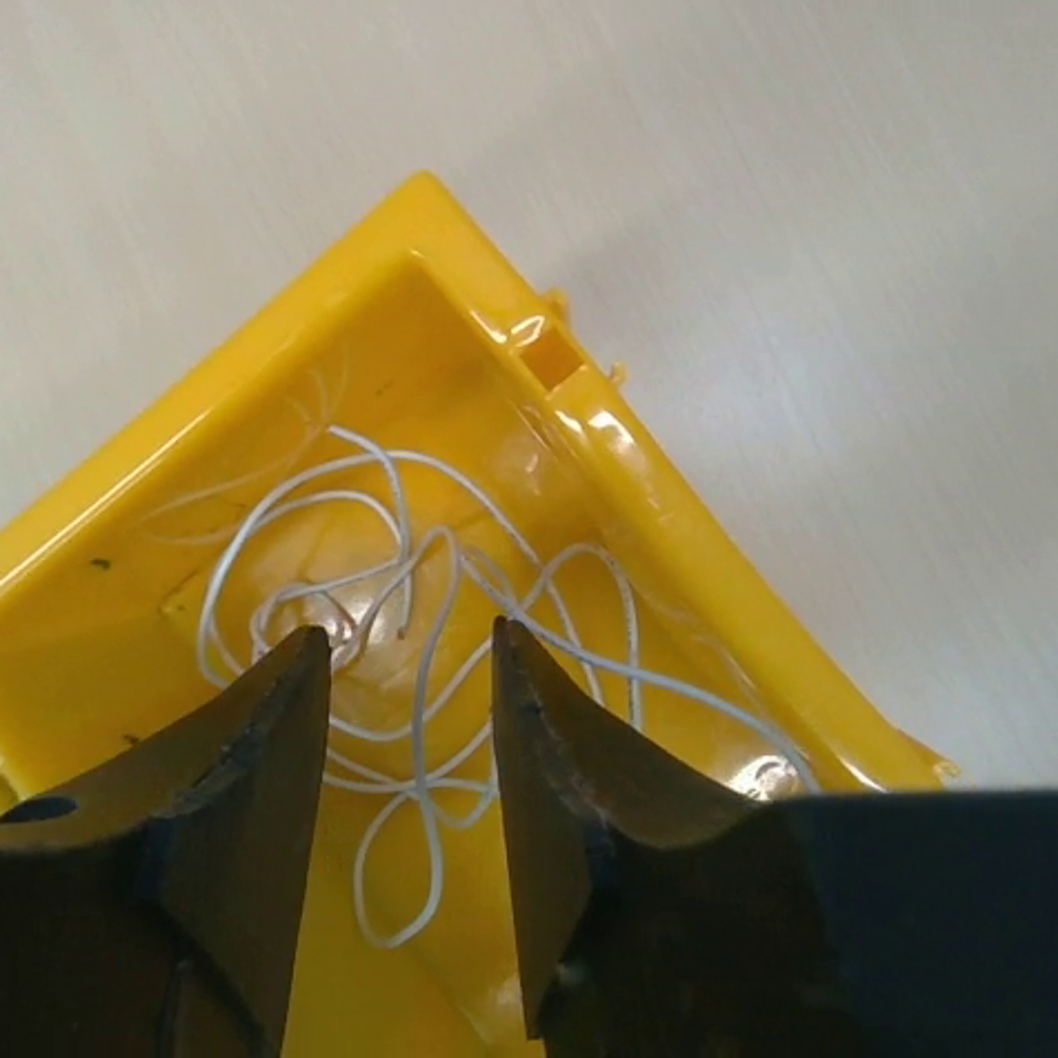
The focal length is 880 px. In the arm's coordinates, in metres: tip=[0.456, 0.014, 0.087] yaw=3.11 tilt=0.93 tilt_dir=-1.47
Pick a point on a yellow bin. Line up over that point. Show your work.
Yellow bin: pixel (458, 303)
Where the gripper would land: (459, 625)
Error right in the picture ≈ 0.012 m
Error up in the picture ≈ 0.052 m
Picture right, in the arm's axes = (cos(yaw), sin(yaw)) = (cos(3.11), sin(3.11)) = (-1.000, 0.032)
Picture up, in the arm's axes = (-sin(yaw), cos(yaw)) = (-0.032, -1.000)
Move = error right × picture right + error up × picture up = 0.012 × (-1.000, 0.032) + 0.052 × (-0.032, -1.000) = (-0.014, -0.052) m
Goal = tip + move = (0.456, 0.014) + (-0.014, -0.052) = (0.442, -0.038) m
Distance to move = √((-0.014)² + (-0.052)²) = 0.054 m
Lined up already (within 0.02 m)? 0.054 ≥ 0.02, so no
